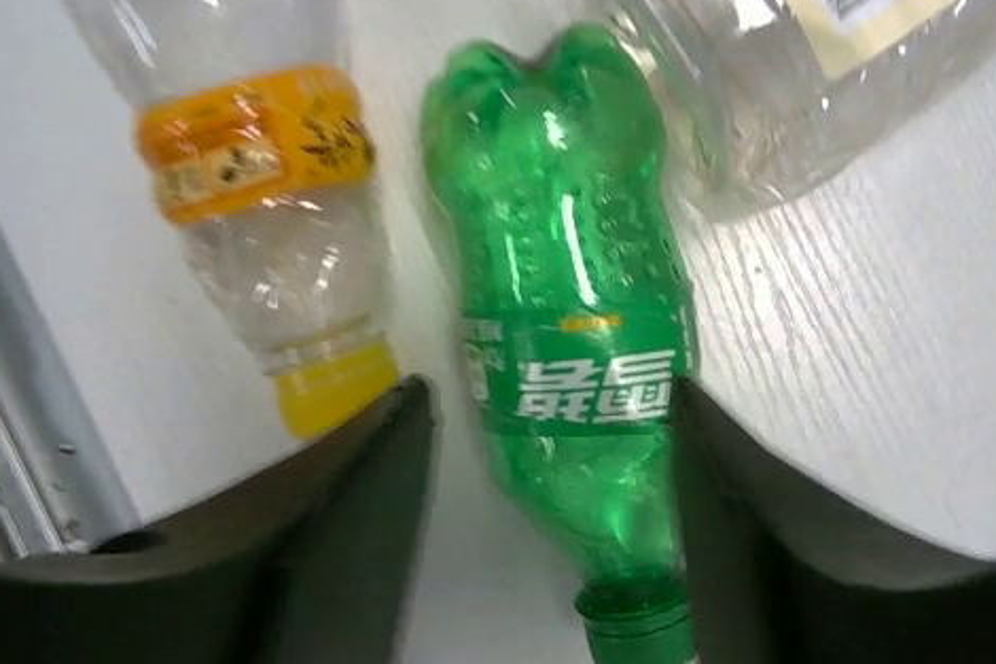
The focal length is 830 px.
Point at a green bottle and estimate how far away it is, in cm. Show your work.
Location: (545, 151)
Opposite edges: (468, 375), (696, 337)
Apparent size = √((696 − 468)² + (375 − 337)²) = 231 px
Actual size ≈ 5.7 cm
Distance from the camera = focal length × actual size ÷ apparent size = 830 × 5.7 ÷ 231 = 20.5 cm
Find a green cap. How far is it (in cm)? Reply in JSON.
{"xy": [643, 641], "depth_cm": 20.4}
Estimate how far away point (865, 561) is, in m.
0.07
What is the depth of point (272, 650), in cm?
7.4
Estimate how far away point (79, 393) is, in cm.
24.6
